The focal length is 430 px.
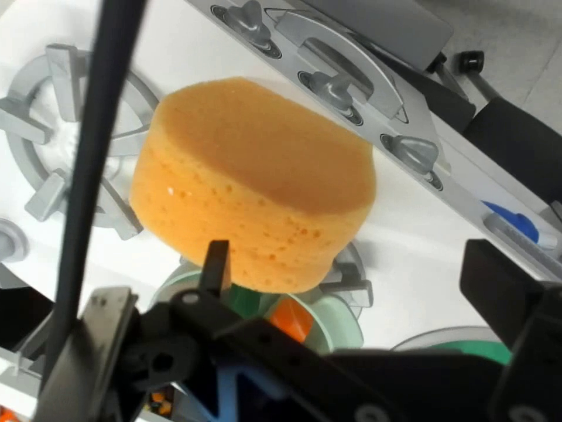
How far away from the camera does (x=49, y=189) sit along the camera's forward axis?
314mm

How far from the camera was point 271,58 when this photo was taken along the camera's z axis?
278 mm

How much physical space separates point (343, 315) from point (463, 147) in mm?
436

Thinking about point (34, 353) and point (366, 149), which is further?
point (34, 353)

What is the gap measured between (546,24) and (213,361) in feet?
3.858

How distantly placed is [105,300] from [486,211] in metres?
0.310

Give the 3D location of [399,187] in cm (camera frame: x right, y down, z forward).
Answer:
(7.6, -1.5, 27.7)

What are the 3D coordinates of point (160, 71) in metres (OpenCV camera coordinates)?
(-0.079, -0.091, 0.278)

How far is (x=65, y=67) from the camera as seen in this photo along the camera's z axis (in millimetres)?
267

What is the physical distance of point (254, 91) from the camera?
25.7 cm

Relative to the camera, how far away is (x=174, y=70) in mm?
275

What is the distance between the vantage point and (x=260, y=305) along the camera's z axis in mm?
277

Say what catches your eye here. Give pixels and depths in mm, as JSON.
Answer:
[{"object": "orange sponge", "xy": [249, 176], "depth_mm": 188}]

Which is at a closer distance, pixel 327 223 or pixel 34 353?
pixel 327 223

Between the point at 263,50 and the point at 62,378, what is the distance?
247 mm

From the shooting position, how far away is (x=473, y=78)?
963mm

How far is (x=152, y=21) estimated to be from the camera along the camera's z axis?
0.265m
